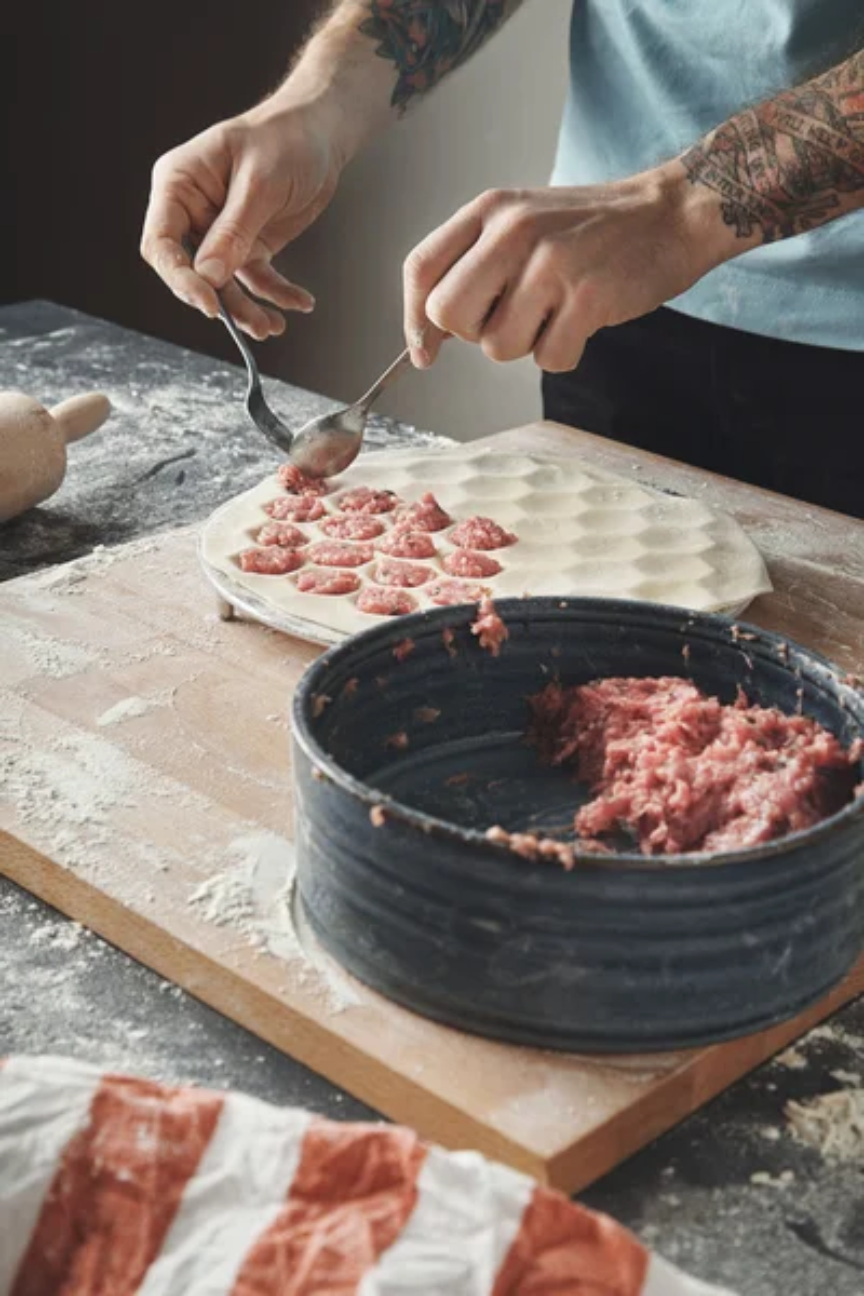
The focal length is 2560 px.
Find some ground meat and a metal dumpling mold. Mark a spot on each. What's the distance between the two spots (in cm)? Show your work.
Ground meat: at (690, 765), depth ≈ 92.4 cm
Metal dumpling mold: at (543, 554), depth ≈ 118.0 cm
Gap in the image plane ≈ 9.6 cm
Depth gap = 118.0 - 92.4 = 25.6 cm
Distance = sqrt(gap in the image plane^2 + depth gap^2) = sqrt(9.6^2 + 25.6^2) = 27.3 cm
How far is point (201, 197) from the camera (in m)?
1.291
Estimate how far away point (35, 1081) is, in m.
0.809
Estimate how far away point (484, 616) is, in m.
0.978
